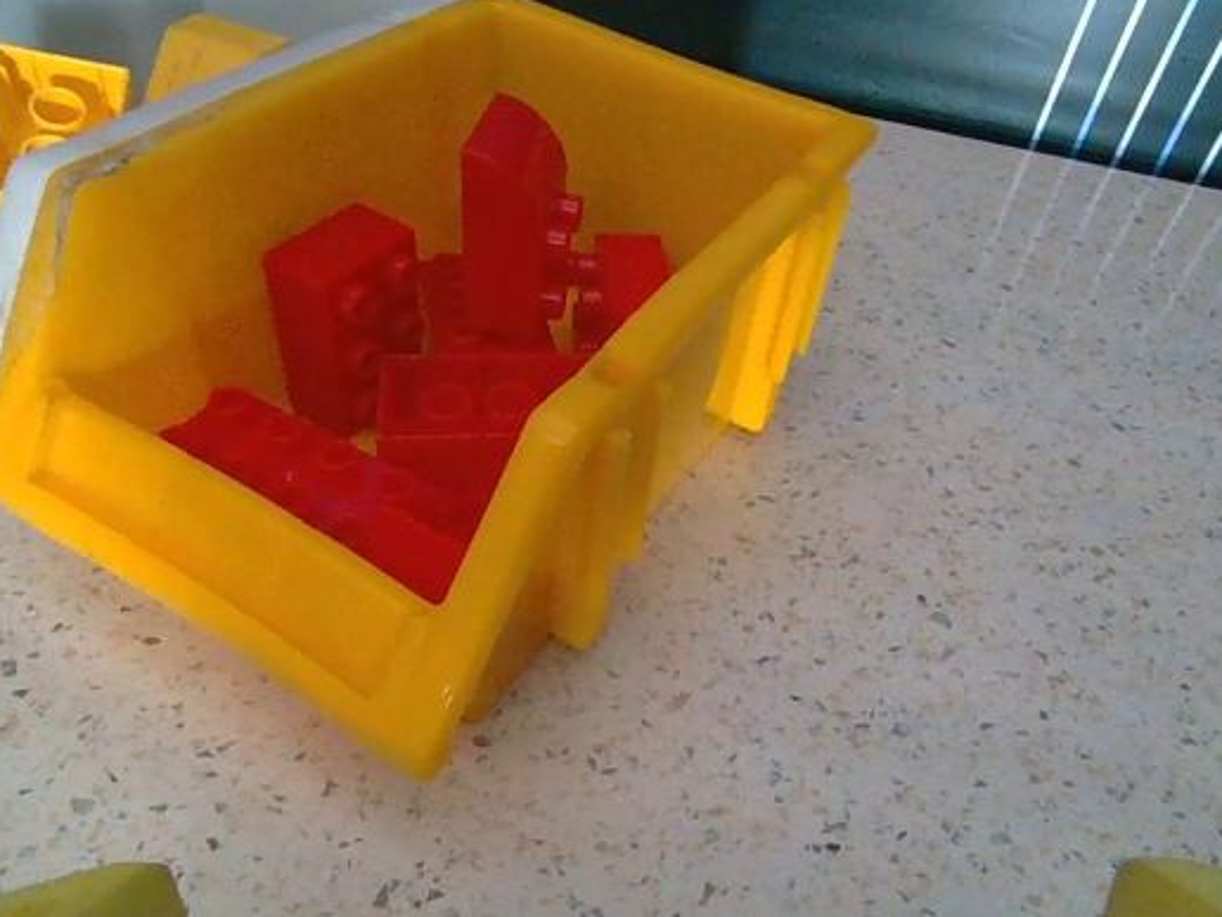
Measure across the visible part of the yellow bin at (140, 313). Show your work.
Real size ~ 13.6 cm
Opposite edges: (164, 132), (681, 475)
Size in the image = sqrt((681 - 164)**2 + (475 - 132)**2) = 620 px
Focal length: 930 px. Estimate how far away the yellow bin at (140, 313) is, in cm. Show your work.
Depth = focal length * real size / size in the image = 930 * 13.6 / 620 = 20.4 cm
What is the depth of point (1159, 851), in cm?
19.1
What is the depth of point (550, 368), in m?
0.23
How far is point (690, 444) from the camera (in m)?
0.24
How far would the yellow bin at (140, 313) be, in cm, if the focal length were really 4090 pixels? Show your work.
Depth = focal length * real size / size in the image = 4090 * 13.6 / 620 = 89.7 cm
